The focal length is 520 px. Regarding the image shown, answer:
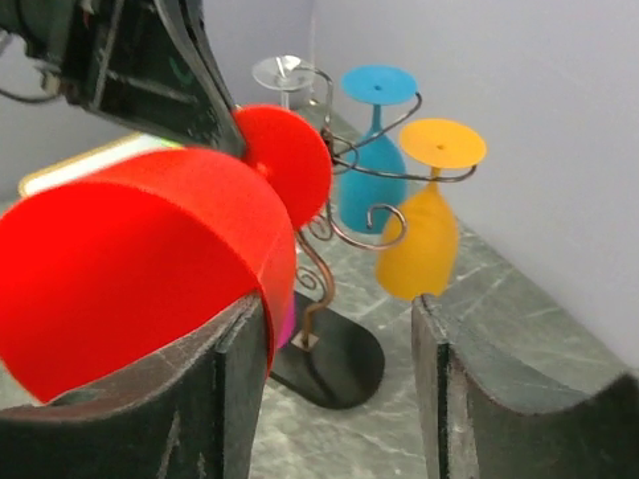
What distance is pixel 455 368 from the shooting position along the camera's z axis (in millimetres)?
88

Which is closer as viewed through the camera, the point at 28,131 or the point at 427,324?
the point at 427,324

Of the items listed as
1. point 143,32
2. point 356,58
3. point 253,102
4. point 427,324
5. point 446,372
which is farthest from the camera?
point 253,102

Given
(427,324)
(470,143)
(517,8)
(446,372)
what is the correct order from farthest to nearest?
(517,8)
(470,143)
(427,324)
(446,372)

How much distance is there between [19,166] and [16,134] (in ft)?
0.189

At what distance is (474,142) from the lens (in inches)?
17.56

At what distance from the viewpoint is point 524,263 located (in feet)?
2.574

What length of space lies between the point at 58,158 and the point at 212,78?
2.300 feet

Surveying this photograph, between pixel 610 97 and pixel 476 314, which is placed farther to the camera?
pixel 476 314

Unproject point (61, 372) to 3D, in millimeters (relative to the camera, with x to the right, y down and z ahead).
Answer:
(-79, 41, 166)

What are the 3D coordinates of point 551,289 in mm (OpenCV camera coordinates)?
(350, 75, 759)

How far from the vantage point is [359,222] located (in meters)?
0.590

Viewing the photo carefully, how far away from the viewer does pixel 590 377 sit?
67.2cm

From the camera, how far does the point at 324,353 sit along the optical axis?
66.4 cm

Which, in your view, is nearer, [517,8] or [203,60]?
[203,60]

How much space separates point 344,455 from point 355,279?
0.259 metres

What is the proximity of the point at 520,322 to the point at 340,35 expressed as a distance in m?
0.592

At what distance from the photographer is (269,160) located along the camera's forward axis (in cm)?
28.9

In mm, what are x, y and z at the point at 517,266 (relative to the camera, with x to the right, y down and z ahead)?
(314, 43, 801)

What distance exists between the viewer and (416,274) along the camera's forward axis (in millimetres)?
510

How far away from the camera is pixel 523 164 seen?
712 millimetres

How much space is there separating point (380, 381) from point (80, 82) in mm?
487

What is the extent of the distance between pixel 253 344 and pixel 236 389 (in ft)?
0.077
